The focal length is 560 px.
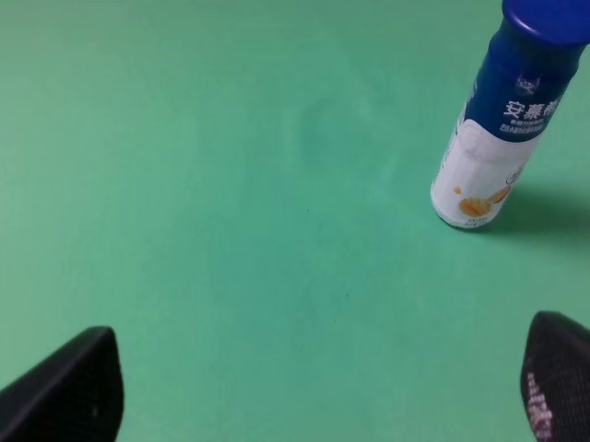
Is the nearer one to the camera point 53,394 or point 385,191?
point 53,394

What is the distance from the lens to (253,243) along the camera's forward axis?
36.6cm

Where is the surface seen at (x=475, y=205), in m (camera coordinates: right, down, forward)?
(0.110, -0.012, 0.351)

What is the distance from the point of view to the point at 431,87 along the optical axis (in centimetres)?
46.7

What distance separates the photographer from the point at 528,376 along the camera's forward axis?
12.3 centimetres

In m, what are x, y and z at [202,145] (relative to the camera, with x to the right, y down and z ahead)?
(-0.073, -0.060, 0.420)

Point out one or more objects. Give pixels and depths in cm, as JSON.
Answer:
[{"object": "bottle", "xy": [502, 120], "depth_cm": 28.5}]

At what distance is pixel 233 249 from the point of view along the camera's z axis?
36.3cm

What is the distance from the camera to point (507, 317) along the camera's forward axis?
33.8 cm

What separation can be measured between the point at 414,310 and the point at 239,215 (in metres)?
0.131

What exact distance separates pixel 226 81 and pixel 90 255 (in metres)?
0.190

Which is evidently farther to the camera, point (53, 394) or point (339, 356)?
point (339, 356)

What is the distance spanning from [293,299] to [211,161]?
130mm

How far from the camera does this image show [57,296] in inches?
13.28

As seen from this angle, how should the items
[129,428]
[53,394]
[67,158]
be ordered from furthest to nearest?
[67,158] > [129,428] > [53,394]

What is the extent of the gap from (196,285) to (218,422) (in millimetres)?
86

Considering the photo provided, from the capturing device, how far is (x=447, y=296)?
34.5 cm

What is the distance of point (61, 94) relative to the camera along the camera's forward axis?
450mm
